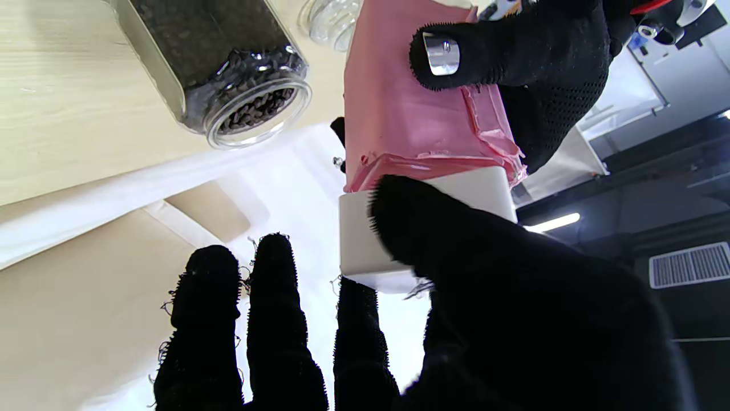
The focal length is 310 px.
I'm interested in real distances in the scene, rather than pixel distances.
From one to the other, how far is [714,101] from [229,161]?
15.677 feet

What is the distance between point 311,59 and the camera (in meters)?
0.506

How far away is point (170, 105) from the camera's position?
0.782 feet

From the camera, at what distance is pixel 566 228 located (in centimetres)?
397.5

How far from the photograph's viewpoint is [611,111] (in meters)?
3.010

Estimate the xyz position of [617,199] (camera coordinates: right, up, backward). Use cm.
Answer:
(303.6, 6.7, -363.8)

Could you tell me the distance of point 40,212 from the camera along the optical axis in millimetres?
411

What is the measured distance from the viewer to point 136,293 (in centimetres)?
42.9

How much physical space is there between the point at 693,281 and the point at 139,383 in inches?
149.64

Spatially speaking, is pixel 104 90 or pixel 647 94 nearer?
pixel 104 90

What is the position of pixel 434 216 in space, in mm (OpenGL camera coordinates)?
(18, -3, -76)

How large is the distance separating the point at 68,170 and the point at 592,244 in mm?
4472

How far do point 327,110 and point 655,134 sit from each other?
4523 mm

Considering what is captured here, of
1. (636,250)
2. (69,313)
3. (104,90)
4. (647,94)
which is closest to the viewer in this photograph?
(104,90)

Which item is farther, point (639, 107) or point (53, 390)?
point (639, 107)

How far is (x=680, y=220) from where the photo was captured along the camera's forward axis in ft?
9.759

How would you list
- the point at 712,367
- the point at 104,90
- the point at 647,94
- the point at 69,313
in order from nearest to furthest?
the point at 104,90, the point at 69,313, the point at 712,367, the point at 647,94

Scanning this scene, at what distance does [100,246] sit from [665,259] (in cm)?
404.1

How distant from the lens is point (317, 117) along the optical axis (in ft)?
2.531

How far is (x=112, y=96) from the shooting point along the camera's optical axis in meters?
0.338

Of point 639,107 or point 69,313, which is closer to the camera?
point 69,313

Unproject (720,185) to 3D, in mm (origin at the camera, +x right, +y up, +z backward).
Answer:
(3415, 183, -2881)

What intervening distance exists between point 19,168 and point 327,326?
469 millimetres
